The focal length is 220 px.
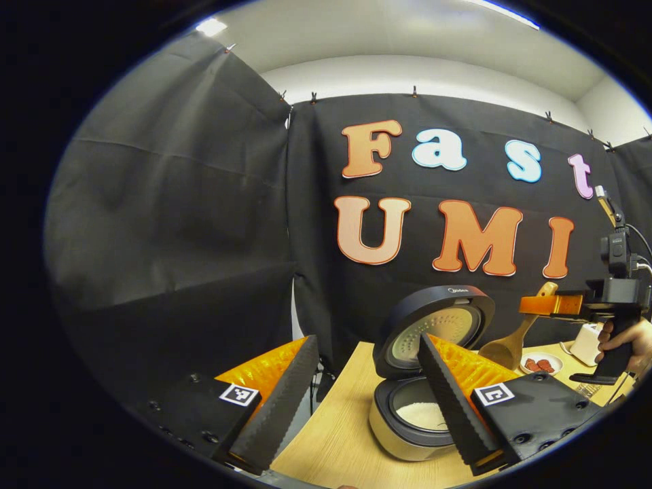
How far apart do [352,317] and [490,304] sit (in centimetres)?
76.2

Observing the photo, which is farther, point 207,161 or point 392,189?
point 392,189

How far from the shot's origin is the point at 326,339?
1.08 meters

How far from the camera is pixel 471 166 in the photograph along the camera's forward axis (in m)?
0.69

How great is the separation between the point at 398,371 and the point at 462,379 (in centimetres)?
34.6

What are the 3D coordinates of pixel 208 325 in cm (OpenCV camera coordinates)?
(-37.4, 27.3, 55.4)

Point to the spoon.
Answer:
[511, 342]

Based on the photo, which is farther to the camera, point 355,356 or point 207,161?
point 355,356

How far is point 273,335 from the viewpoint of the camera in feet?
2.94

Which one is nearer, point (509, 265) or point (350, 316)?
point (509, 265)

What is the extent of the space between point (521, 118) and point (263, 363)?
1.27 metres

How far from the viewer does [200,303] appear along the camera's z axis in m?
0.54

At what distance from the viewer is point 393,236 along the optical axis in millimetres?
853

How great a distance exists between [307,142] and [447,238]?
0.84m

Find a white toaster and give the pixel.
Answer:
[585,342]

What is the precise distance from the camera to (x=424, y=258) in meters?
0.80

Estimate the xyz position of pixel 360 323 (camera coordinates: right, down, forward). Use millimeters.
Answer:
(154, 425, 952)

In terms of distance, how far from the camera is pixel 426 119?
0.75 m

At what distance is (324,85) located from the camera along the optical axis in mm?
935
